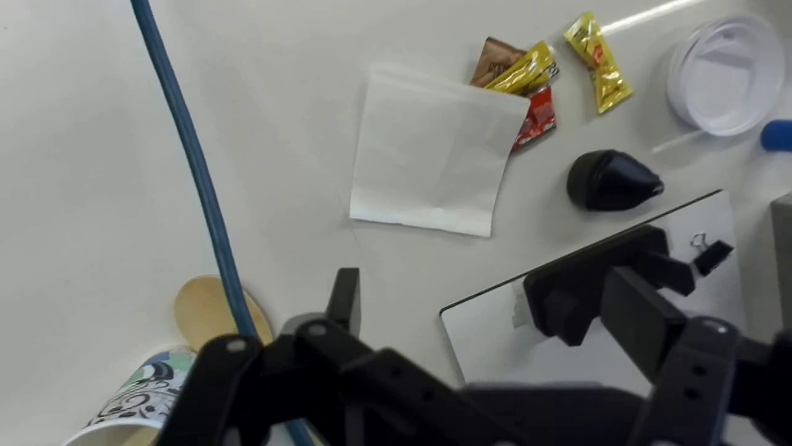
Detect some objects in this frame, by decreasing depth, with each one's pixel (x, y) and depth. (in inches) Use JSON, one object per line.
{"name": "black binder clip", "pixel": [710, 257], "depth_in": 16.8}
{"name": "white board", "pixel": [487, 345], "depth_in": 16.3}
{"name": "white plastic lid", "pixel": [727, 77], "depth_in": 14.9}
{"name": "red candy wrapper", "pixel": [540, 119], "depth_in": 14.5}
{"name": "yellow candy wrapper", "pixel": [585, 36], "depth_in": 14.2}
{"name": "yellow candy wrapper", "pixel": [538, 67], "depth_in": 14.1}
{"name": "brown candy wrapper", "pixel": [497, 57], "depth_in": 13.8}
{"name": "patterned paper cup", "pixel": [133, 416], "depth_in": 10.1}

